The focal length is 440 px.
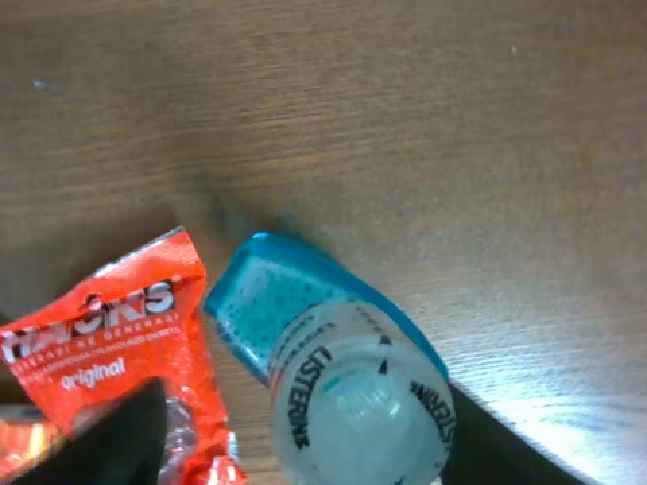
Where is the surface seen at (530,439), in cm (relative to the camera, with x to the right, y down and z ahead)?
(12.2, 11.6, 26.4)

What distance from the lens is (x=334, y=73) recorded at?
0.240 meters

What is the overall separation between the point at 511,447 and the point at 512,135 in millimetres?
220

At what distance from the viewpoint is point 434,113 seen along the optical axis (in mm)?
246

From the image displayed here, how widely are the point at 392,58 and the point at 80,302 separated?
20.7cm

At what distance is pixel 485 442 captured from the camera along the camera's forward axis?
6.8cm

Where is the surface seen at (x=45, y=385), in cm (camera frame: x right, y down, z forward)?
(-13.5, 7.0, 20.3)

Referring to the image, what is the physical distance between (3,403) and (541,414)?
1.017ft

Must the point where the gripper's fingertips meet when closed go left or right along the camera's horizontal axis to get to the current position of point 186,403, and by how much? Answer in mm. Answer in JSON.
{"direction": "left", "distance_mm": 61}

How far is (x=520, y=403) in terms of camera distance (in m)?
0.261

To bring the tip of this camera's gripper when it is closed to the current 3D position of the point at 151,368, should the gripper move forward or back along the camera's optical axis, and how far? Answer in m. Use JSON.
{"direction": "forward", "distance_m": 0.109}

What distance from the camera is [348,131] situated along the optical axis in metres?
0.243

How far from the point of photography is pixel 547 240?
0.257 metres

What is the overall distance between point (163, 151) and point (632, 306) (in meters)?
0.282

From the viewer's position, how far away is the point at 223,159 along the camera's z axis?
237 millimetres

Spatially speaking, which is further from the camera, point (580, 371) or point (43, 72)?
point (580, 371)

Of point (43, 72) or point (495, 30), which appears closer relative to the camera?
point (43, 72)

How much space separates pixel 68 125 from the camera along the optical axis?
0.229 metres

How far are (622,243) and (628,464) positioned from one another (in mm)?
132

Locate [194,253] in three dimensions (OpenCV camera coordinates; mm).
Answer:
(-67, 6, 224)

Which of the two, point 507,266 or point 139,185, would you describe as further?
point 507,266

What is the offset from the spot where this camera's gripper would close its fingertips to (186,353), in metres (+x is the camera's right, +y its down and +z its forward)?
(-0.061, 0.020, 0.116)

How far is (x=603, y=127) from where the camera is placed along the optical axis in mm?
255

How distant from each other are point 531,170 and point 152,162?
0.212 meters

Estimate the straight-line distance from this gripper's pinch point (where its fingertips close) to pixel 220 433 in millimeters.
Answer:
152
